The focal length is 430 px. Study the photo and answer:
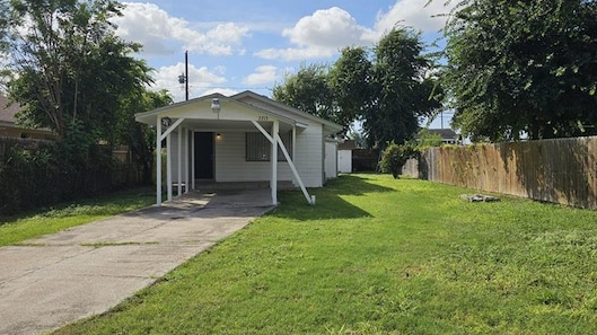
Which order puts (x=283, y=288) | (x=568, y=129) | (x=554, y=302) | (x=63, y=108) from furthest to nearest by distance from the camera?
(x=63, y=108)
(x=568, y=129)
(x=283, y=288)
(x=554, y=302)

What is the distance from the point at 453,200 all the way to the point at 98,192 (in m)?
11.1

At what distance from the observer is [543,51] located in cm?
1063

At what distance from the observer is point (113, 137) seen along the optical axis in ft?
52.1

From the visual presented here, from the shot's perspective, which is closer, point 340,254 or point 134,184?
point 340,254

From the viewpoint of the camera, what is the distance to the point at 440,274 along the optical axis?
4525 mm

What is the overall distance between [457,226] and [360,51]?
30559mm

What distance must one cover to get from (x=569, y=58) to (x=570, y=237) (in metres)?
6.12

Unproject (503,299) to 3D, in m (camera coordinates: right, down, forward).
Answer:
(1.80, 1.15, 3.73)

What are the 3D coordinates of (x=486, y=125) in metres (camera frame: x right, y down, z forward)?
(5.66, -1.25, 12.82)

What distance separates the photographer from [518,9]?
10.7 metres

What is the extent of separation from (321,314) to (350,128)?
37874mm

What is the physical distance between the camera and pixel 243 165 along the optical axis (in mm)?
16811

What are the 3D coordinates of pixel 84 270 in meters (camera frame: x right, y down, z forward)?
(-2.54, 1.22, 5.28)

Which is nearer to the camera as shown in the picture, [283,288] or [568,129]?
[283,288]

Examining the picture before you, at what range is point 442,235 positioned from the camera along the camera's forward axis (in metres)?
6.72

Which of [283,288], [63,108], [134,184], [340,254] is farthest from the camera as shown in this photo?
[134,184]

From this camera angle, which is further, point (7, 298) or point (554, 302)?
point (7, 298)

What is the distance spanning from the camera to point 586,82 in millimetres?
10018

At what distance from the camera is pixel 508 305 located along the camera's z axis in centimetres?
359

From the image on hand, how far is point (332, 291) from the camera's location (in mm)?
4111

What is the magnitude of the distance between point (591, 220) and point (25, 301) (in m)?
8.46

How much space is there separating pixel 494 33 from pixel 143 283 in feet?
34.8
